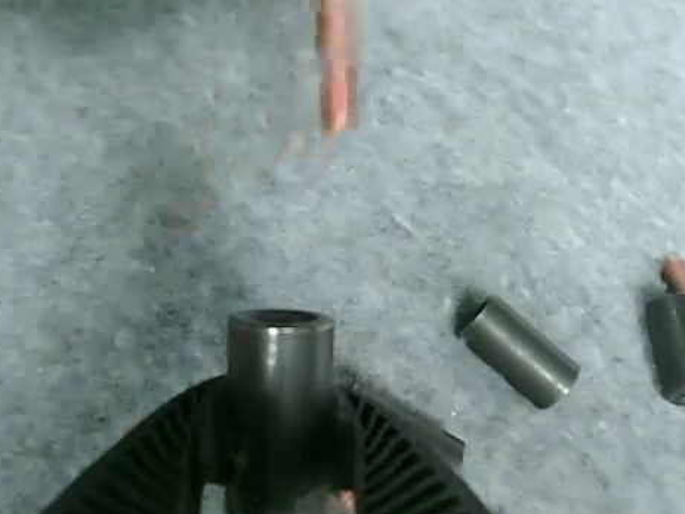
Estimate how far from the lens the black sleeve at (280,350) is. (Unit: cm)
Roughly 11.2cm.
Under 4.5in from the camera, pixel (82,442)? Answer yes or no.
no
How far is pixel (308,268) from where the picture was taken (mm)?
Its depth is about 198mm.
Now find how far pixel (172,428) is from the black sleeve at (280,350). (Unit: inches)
About 0.9in.
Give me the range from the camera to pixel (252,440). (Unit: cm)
The camera is 11.3cm from pixel (252,440).
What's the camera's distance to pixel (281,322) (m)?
Approximately 0.118m.
